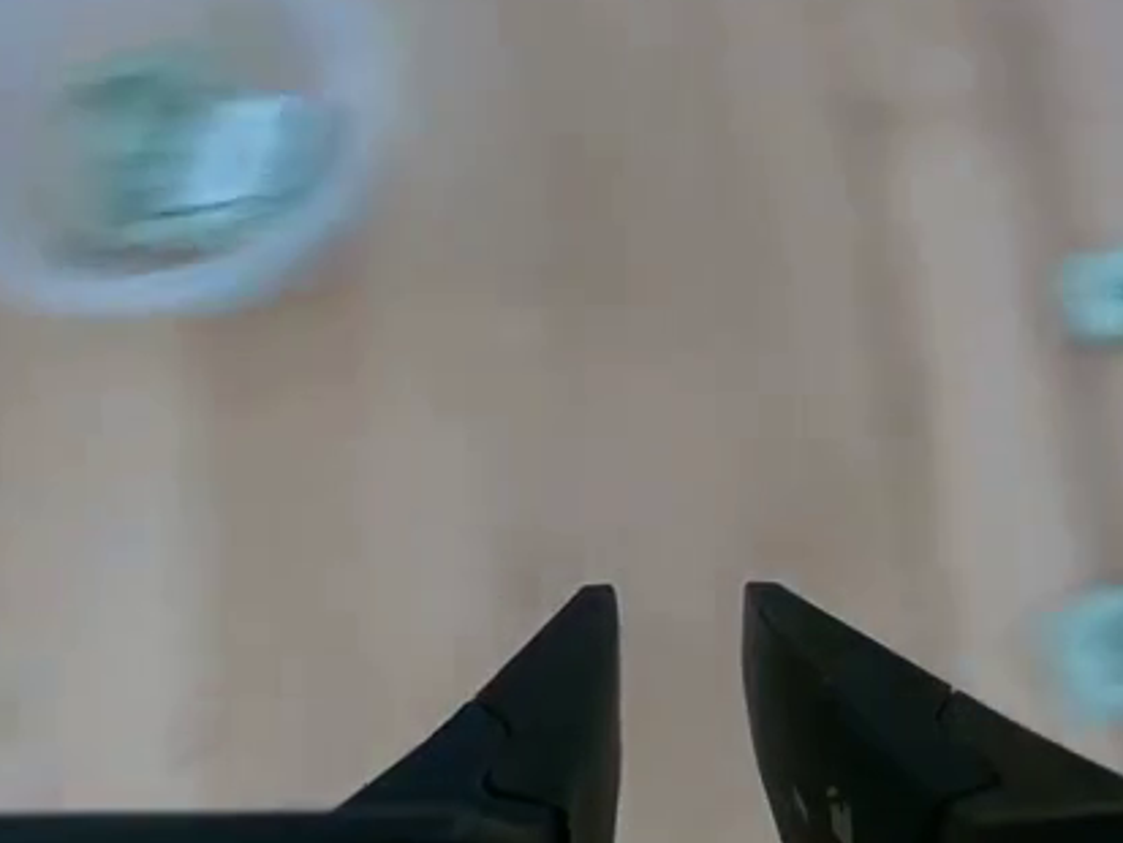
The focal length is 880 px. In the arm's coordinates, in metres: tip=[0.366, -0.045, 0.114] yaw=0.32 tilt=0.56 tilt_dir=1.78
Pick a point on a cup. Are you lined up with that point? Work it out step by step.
Cup: pixel (126, 134)
Where the gripper would land: (600, 626)
Offset right in the image ≈ -0.127 m
Offset up in the image ≈ 0.128 m
Image right, in the arm's axes = (cos(yaw), sin(yaw)) = (cos(0.32), sin(0.32)) = (0.949, 0.315)
Image up, in the arm's axes = (-sin(yaw), cos(yaw)) = (-0.315, 0.949)
Move = offset right · image right + offset up · image up = -0.127 · (0.949, 0.315) + 0.128 · (-0.315, 0.949) = (-0.161, 0.081) m
Goal = tip + move = (0.366, -0.045) + (-0.161, 0.081) = (0.205, 0.036) m
Distance to move = √((-0.161)² + 0.081²) = 0.180 m
Lined up (within 0.02 m)? 0.180 ≥ 0.02, so no
